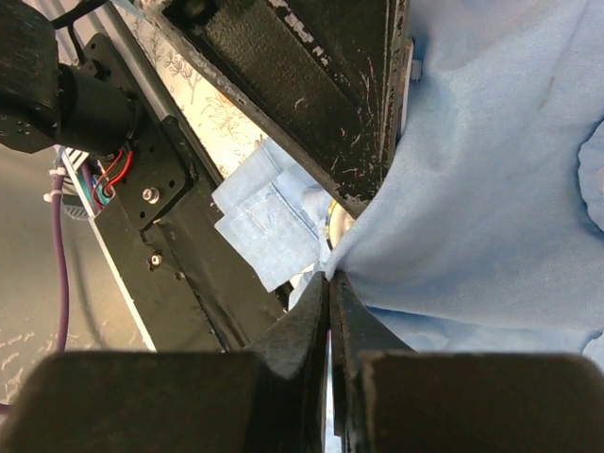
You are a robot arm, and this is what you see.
Range to pixel (154,342) in centimeters? Round it. Number only.
34

Range to pixel (566,167) in centimeters? Round it. Number only.
18

Range to pixel (276,247) in centimeters? Round it. Number only.
28

Range to pixel (429,153) in centimeters? Round it. Number only.
13

Range to pixel (78,277) in centimeters? Round it. Number only.
40

